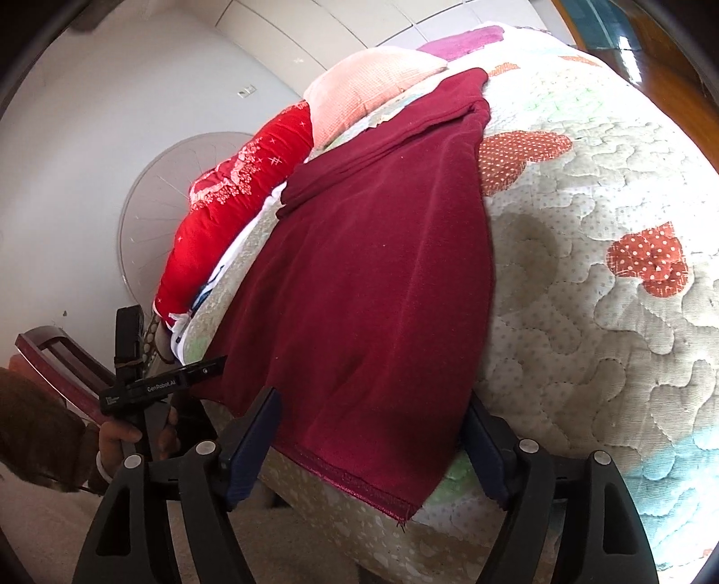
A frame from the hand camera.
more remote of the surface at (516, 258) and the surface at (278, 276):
The surface at (278, 276)
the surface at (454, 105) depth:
212 millimetres
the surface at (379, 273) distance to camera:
166 millimetres
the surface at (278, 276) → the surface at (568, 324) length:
250 millimetres
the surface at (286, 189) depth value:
448 millimetres
